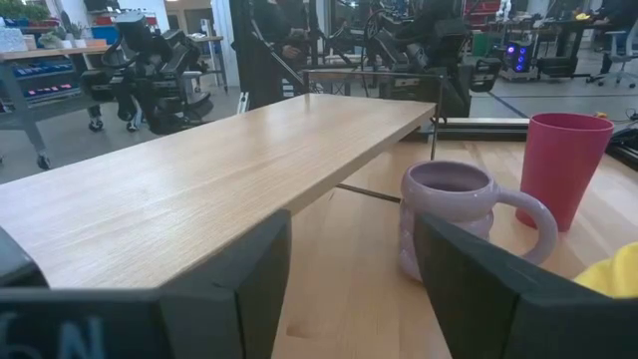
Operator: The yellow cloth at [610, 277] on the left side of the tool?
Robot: No
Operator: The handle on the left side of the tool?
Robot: No
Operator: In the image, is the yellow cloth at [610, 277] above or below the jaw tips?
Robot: Below
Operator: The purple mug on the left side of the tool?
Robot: No
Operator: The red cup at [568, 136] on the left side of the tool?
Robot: No
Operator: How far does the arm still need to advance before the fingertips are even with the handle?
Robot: 0.168 m
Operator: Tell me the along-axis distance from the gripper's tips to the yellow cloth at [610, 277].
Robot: 0.140 m
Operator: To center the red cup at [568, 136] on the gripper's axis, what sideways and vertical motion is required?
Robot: Right 0.260 m / down 0.022 m
